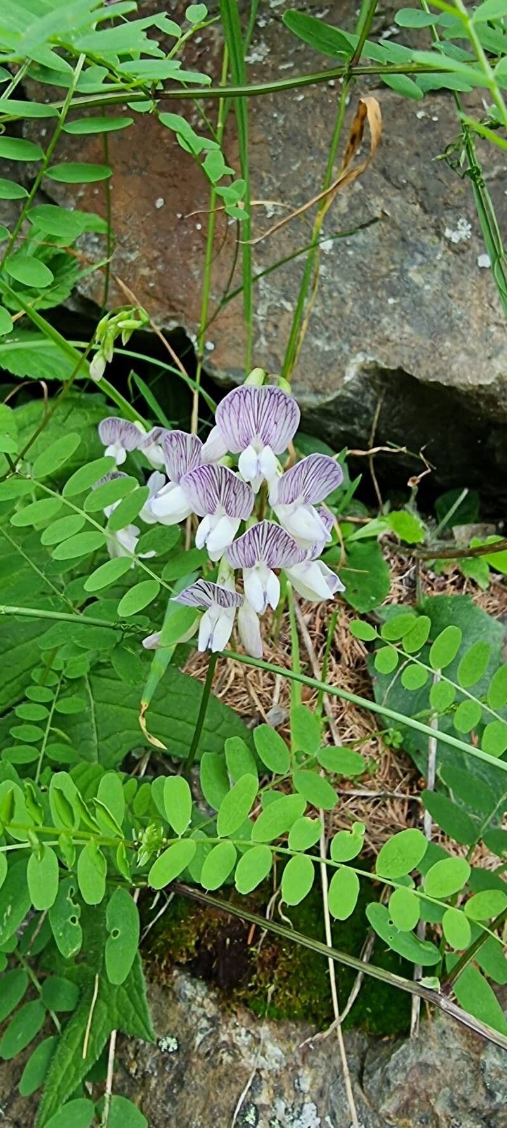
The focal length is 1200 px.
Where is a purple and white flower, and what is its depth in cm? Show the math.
Position in the image: (253, 430)
Endpoints: (239, 471), (277, 388)
Size in the image = √((277 - 239)² + (471 - 388)²) = 91 px
Actual size ≈ 1.5 cm
Depth = focal length · actual size / size in the image = 1200 · 1.5 / 91 = 19.8 cm
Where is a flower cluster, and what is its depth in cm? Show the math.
Position in the image: (234, 504)
Endpoints: (221, 401), (262, 653)
Size in the image = √((262 - 221)² + (653 - 401)²) = 255 px
Actual size ≈ 4.2 cm
Depth = focal length · actual size / size in the image = 1200 · 4.2 / 255 = 19.8 cm
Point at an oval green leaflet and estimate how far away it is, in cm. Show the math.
Position in the image: (121, 935)
Endpoints: (118, 985), (123, 889)
Size in the image = √((123 - 118)² + (985 - 889)²) = 96 px
Actual size ≈ 1.6 cm
Depth = focal length · actual size / size in the image = 1200 · 1.6 / 96 = 20.0 cm
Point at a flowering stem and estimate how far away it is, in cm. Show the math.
Position in the image: (201, 714)
Endpoints: (187, 777), (214, 653)
Size in the image = √((214 - 187)² + (777 - 653)²) = 127 px
Actual size ≈ 2.4 cm
Depth = focal length · actual size / size in the image = 1200 · 2.4 / 127 = 22.7 cm
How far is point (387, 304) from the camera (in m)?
0.31
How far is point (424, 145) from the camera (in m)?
0.31
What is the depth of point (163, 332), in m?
0.31
